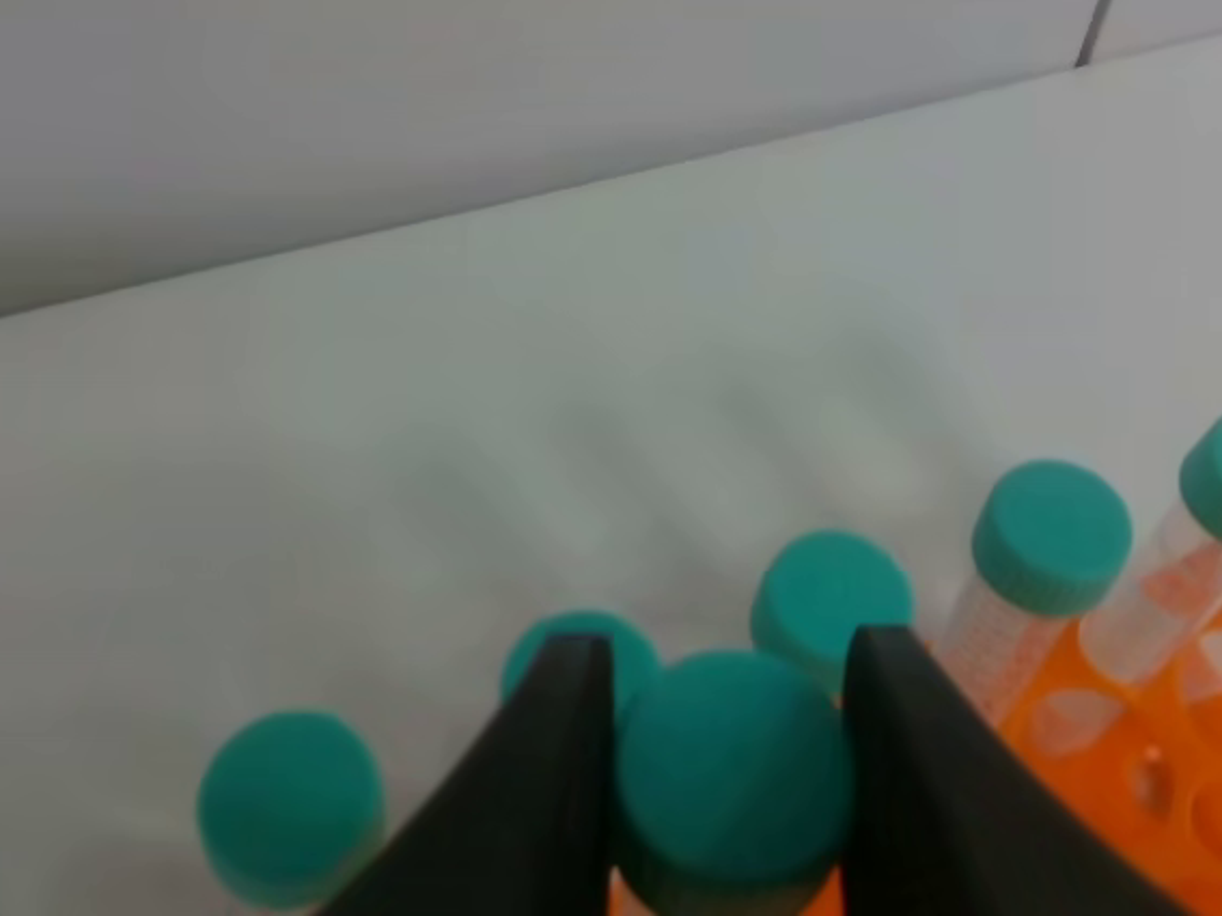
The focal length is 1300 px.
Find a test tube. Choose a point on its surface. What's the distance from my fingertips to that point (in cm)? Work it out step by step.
Where the fingertips would meet: pixel (730, 725), depth ≈ 12.4 cm
Test tube: pixel (1054, 533), depth ≈ 17.9 cm
Forward = object depth - fingertip depth = 17.9 - 12.4 = 5.5 cm
Right of the fingertips ≈ 4.6 cm
Down from the fingertips ≈ -1.3 cm
Distance = sqrt(forward^2 + right^2 + down^2) = sqrt(5.5^2 + 4.6^2 + (-1.3)^2) = 7.3 cm
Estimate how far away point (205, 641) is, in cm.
28.2
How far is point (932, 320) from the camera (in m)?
0.356
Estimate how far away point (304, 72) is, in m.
0.318
